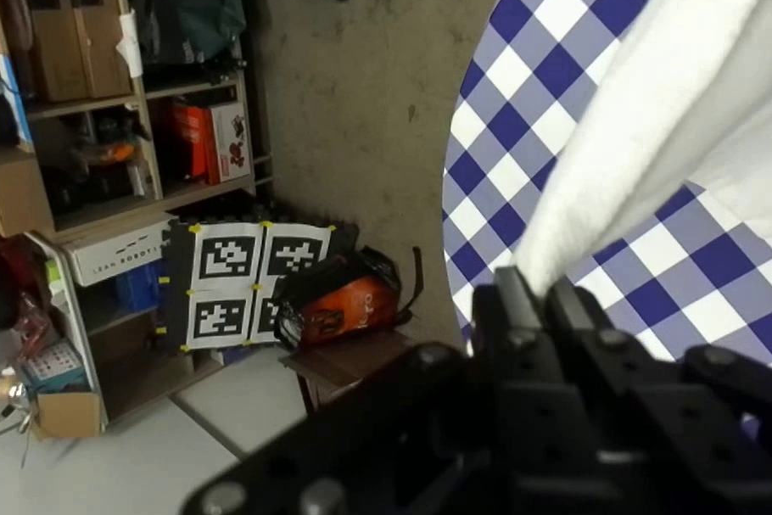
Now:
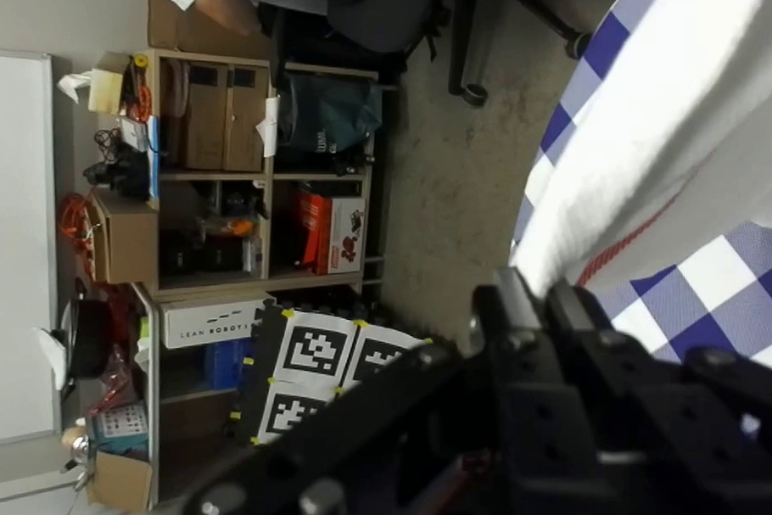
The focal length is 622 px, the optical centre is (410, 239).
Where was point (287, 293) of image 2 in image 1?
[186, 209]
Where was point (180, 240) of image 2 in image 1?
[61, 177]
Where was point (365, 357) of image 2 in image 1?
[275, 253]
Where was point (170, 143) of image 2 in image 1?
[24, 79]
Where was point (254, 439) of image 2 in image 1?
[184, 346]
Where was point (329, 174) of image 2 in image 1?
[202, 84]
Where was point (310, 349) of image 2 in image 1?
[222, 256]
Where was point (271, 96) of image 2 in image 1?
[125, 12]
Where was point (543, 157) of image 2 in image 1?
[461, 105]
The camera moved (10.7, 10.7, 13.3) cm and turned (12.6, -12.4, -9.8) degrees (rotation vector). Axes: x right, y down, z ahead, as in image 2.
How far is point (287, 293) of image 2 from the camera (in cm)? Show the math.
Same point in image 1: (186, 209)
Lens distortion: small
Without the rotation = (186, 209) rotated by (-12.6, 12.4, 9.8) degrees = (324, 320)
Shift in x = 324 − 287 = 37 px
Pixels from centre = 324 − 410 = -86 px
Depth = (focal length × move right − pixels from centre × move ahead) ÷ shift = (622 × 10.7 − (-86) × 13.3) ÷ 37 = (6655.4 − (-1143.8)) ÷ 37 = 7799.2 ÷ 37 = 210.8 cm
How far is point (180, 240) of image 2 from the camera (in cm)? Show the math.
Same point in image 1: (61, 177)
Lens distortion: small
Without the rotation = (61, 177) rotated by (-12.6, 12.4, 9.8) degrees = (225, 271)
Shift in x = 225 − 180 = 45 px
Pixels from centre = 225 − 410 = -185 px
Depth = (focal length × move right − pixels from centre × move ahead) ÷ shift = (622 × 10.7 − (-185) × 13.3) ÷ 45 = (6655.4 − (-2460.5)) ÷ 45 = 9115.9 ÷ 45 = 202.6 cm
